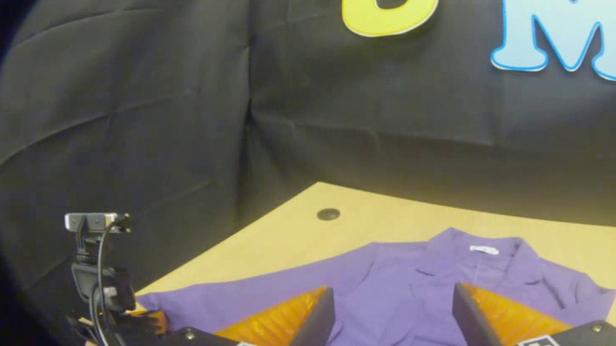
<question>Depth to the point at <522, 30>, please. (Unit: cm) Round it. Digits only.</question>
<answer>33</answer>
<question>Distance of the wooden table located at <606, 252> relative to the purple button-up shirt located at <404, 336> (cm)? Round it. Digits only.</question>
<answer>43</answer>
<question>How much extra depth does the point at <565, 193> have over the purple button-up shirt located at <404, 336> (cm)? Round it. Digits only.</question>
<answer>10</answer>
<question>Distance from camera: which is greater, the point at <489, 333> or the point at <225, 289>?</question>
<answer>point at <225, 289></answer>
